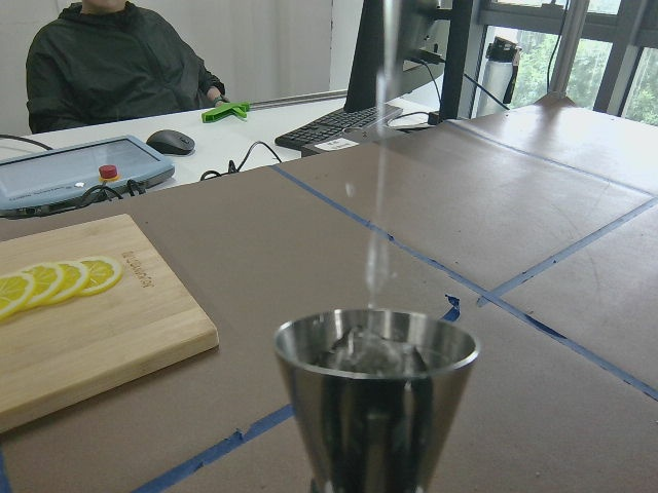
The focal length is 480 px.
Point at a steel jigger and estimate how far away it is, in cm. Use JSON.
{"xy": [375, 394], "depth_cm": 12.8}
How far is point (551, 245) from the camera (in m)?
0.545
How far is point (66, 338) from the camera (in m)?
0.358
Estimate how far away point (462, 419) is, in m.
0.331
